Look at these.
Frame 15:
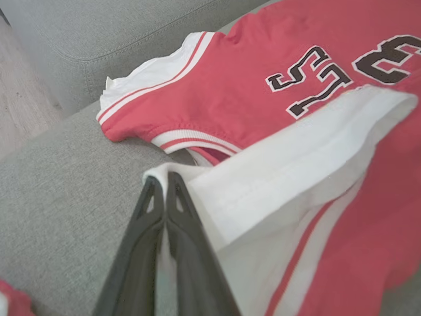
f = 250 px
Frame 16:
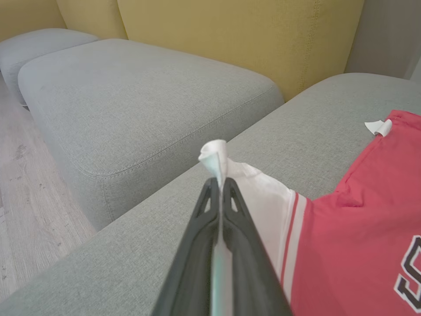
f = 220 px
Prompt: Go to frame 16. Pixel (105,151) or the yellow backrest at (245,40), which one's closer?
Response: Pixel (105,151).

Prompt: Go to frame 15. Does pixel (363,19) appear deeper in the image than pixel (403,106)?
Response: Yes.

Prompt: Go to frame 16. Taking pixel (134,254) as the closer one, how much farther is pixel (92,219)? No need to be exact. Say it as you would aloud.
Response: Twenty-one centimetres.

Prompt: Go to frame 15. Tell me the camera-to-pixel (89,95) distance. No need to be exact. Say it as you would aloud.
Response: Thirty-eight centimetres.

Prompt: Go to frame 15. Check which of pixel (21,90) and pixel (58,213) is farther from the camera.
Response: Pixel (21,90).

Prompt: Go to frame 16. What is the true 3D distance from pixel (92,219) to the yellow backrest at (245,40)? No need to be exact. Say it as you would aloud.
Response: Sixty-three centimetres.

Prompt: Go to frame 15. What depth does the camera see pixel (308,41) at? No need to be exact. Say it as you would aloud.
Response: Twenty-six centimetres.

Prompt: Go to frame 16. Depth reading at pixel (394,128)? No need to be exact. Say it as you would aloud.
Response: Twenty-nine centimetres.

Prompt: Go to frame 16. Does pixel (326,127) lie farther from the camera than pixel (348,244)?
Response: Yes.

